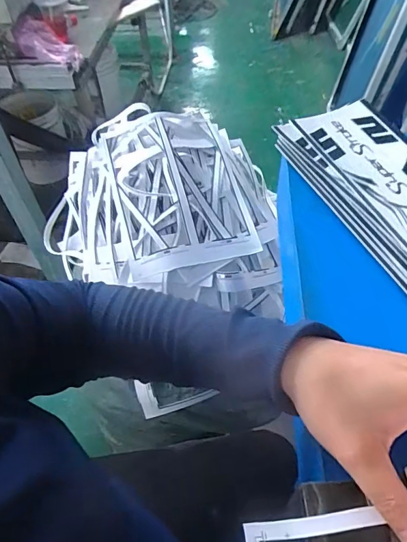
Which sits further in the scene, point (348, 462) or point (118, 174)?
point (118, 174)

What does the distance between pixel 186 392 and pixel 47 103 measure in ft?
6.617

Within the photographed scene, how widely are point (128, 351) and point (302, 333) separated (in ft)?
0.526

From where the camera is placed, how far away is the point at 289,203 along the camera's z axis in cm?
51.9

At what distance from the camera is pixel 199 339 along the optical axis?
1.048 ft

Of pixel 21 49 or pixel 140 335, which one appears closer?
pixel 140 335

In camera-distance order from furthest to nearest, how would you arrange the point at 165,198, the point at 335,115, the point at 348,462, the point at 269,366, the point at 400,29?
the point at 400,29
the point at 165,198
the point at 335,115
the point at 269,366
the point at 348,462

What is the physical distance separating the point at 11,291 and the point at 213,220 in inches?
18.45

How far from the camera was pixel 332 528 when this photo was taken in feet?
0.759

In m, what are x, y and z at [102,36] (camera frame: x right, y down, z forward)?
(-0.416, -0.968, 1.713)

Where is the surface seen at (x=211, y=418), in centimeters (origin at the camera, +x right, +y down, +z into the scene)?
(1.6, 29.8, 83.7)

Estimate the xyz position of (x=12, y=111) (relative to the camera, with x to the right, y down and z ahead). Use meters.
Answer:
(-0.926, -0.773, 2.013)

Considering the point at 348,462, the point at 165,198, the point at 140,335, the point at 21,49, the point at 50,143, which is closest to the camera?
the point at 348,462

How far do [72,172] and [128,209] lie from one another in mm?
237

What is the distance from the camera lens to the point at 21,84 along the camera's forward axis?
1.512 metres

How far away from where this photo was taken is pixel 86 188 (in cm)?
83.4

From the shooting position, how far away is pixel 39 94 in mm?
2196

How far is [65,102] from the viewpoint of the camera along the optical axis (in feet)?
7.073

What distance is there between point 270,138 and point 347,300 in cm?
203.2

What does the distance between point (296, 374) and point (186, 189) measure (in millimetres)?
559

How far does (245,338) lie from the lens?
29.1 cm

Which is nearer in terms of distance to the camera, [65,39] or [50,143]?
[65,39]

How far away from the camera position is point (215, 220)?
75.1 centimetres
